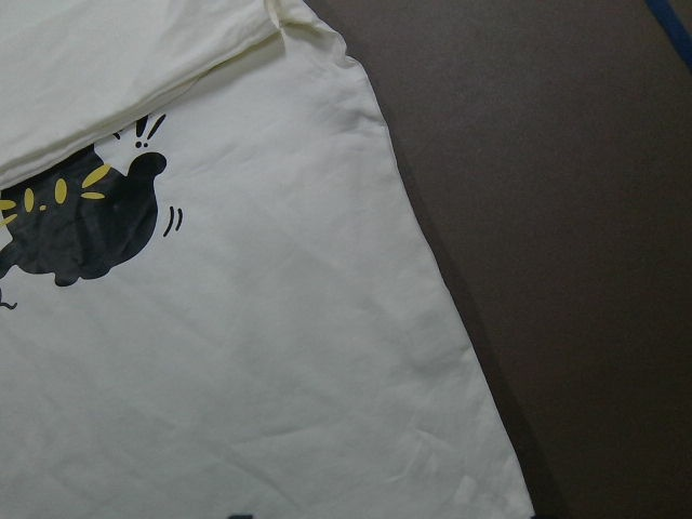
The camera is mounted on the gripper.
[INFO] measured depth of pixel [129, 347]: 12.9 in
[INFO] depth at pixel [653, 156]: 10.4 in
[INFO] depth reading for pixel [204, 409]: 11.9 in
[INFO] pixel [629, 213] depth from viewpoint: 10.3 in
